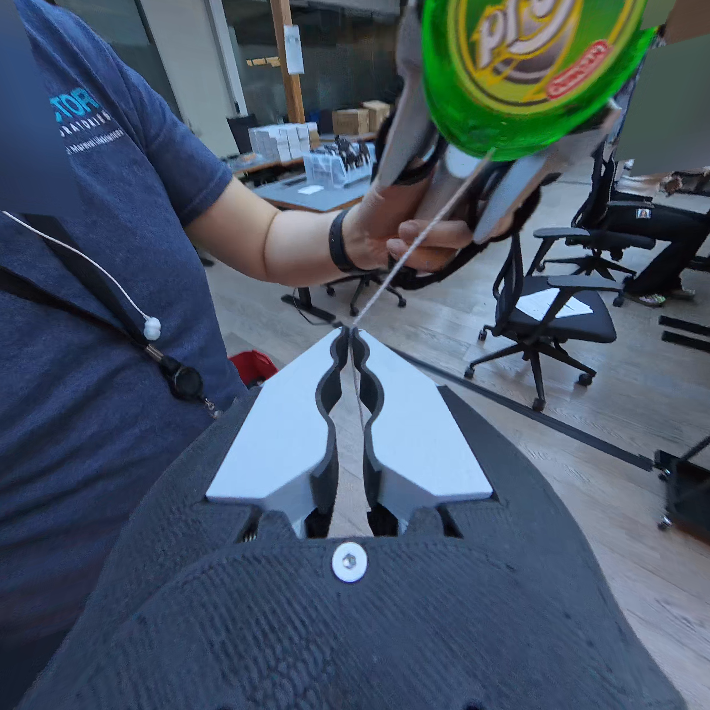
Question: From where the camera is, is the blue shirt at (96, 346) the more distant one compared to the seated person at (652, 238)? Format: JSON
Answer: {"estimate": false}

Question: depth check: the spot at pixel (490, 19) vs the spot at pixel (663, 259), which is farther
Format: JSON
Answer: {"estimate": "spot at pixel (663, 259)"}

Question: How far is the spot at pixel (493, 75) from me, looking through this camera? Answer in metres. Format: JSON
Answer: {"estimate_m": 0.08}

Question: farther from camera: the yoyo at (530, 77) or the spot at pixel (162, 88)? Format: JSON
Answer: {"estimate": "spot at pixel (162, 88)"}

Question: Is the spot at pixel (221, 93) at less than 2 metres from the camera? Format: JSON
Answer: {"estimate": false}

